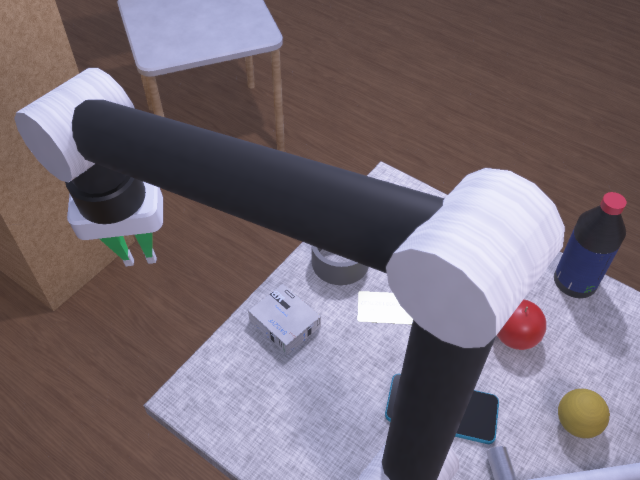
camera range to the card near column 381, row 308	1.043 meters
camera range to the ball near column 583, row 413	0.875 meters
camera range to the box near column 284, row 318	1.000 meters
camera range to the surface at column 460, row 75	2.694 meters
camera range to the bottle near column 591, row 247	0.966 meters
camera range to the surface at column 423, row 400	0.538 meters
